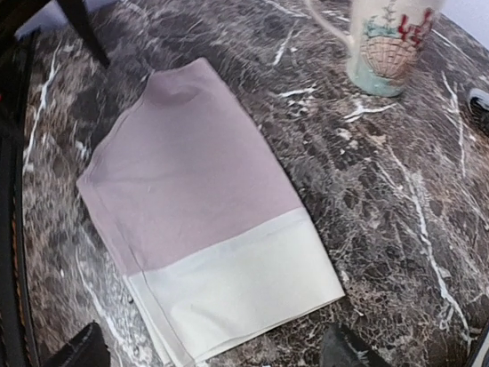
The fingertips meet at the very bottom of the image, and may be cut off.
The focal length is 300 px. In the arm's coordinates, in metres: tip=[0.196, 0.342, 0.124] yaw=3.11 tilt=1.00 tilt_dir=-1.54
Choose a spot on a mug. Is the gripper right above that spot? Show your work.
Mug: pixel (392, 20)
Going straight down, the gripper lands at: (231, 362)
Error right in the image ≈ 0.156 m
Error up in the image ≈ 0.231 m
Image right, in the arm's axes = (cos(yaw), sin(yaw)) = (cos(3.11), sin(3.11)) = (-1.000, 0.032)
Image up, in the arm's axes = (-sin(yaw), cos(yaw)) = (-0.032, -1.000)
Move = error right × image right + error up × image up = 0.156 × (-1.000, 0.032) + 0.231 × (-0.032, -1.000) = (-0.163, -0.226) m
New position = tip + move = (0.196, 0.342) + (-0.163, -0.226) = (0.033, 0.116) m
Length of the move = √((-0.163)² + (-0.226)²) = 0.279 m
Lined up (within 0.02 m)? 0.279 ≥ 0.02, so no
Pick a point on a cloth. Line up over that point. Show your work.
Cloth: pixel (200, 218)
Going straight down, the gripper lands at: (231, 362)
Error right in the image ≈ -0.023 m
Error up in the image ≈ 0.112 m
Image right, in the arm's axes = (cos(yaw), sin(yaw)) = (cos(3.11), sin(3.11)) = (-1.000, 0.032)
Image up, in the arm's axes = (-sin(yaw), cos(yaw)) = (-0.032, -1.000)
Move = error right × image right + error up × image up = -0.023 × (-1.000, 0.032) + 0.112 × (-0.032, -1.000) = (0.019, -0.113) m
New position = tip + move = (0.196, 0.342) + (0.019, -0.113) = (0.215, 0.229) m
Length of the move = √(0.019² + (-0.113)²) = 0.115 m
Lined up to begin with (within 0.02 m)? 0.115 ≥ 0.02, so no
